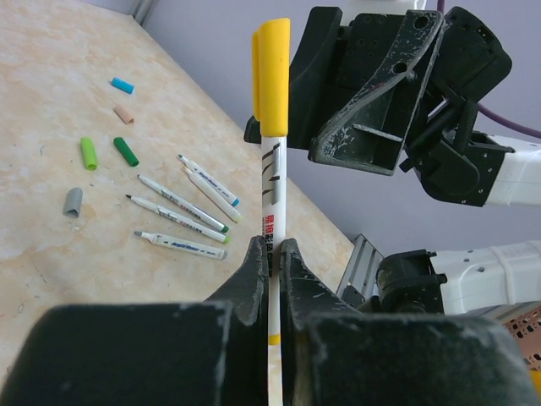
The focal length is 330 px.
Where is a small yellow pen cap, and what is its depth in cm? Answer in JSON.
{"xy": [273, 35], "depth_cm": 11.5}
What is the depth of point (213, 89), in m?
0.756
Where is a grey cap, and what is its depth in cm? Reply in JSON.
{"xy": [73, 199], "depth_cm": 31.2}
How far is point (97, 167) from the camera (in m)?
0.368
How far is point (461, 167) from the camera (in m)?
0.284
